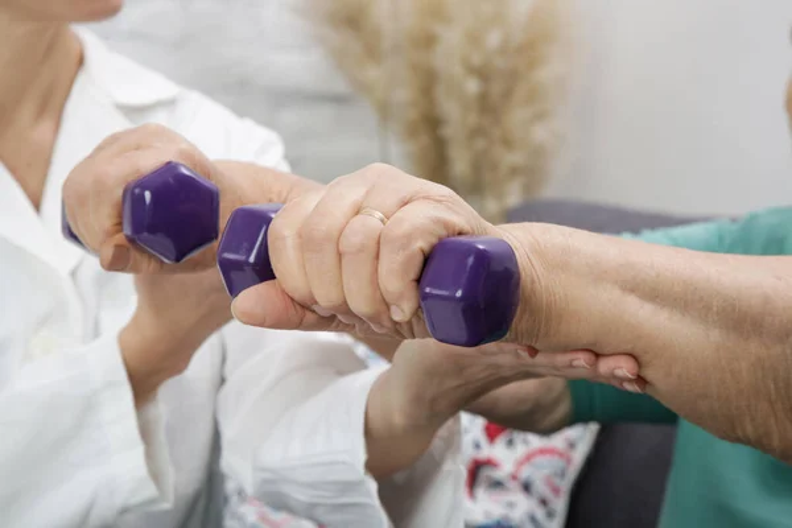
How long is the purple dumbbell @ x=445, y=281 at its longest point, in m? 0.17 metres
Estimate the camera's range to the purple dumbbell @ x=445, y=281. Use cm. 63 centimetres
